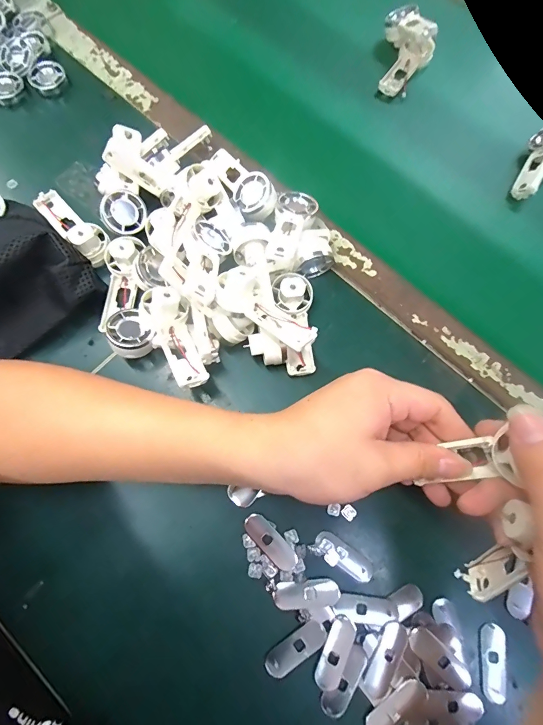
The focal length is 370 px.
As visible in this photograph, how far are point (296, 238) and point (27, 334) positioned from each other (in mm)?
247

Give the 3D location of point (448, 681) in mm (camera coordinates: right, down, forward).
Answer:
(130, 234, 273)

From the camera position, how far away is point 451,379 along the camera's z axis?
33.6 cm

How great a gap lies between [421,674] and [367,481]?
0.179 metres

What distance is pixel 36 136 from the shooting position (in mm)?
395

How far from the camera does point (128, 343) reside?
0.306 metres

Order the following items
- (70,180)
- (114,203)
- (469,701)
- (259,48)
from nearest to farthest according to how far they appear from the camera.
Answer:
(469,701)
(114,203)
(70,180)
(259,48)

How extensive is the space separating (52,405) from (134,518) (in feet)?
0.405

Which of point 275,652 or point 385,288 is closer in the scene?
point 275,652

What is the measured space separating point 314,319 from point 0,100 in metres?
0.421

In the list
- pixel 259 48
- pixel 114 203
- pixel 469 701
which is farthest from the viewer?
pixel 259 48

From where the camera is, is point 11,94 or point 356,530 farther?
point 11,94

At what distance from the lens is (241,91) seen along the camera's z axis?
2.037ft

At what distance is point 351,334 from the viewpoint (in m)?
0.350

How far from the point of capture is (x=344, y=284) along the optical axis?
365 mm

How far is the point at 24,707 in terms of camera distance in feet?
0.757

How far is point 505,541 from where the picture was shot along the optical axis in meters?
0.215

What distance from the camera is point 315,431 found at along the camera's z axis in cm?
22.0

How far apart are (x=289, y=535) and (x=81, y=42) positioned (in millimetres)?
586

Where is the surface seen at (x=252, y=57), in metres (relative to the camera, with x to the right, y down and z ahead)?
(-0.029, -0.473, 0.574)

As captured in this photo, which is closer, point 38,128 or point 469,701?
point 469,701

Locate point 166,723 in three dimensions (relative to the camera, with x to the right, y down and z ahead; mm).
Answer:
(-78, 266, 273)

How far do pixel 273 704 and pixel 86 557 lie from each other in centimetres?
17.9
